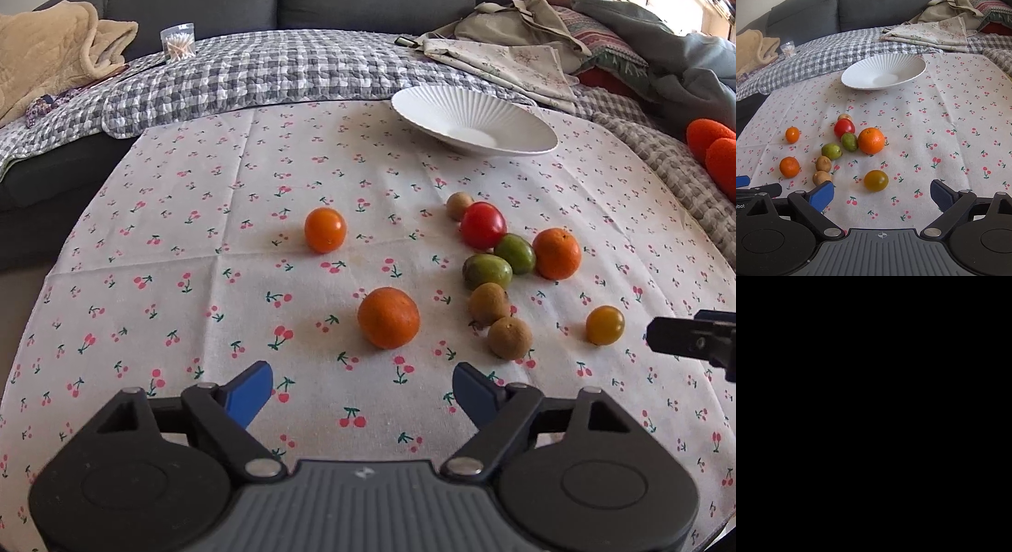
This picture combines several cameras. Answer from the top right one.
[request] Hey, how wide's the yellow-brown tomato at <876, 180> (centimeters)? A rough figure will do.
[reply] 3 cm
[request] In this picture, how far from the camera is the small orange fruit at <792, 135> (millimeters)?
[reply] 316 mm
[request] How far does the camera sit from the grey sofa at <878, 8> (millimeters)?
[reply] 757 mm
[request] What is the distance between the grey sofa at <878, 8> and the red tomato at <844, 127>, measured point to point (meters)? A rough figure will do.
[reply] 0.87 m
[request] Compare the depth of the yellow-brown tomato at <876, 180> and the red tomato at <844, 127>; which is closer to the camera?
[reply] the yellow-brown tomato
